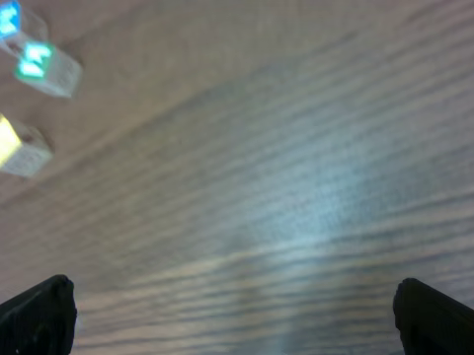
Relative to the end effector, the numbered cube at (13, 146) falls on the left.
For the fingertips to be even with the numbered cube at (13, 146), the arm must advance 146 millimeters.
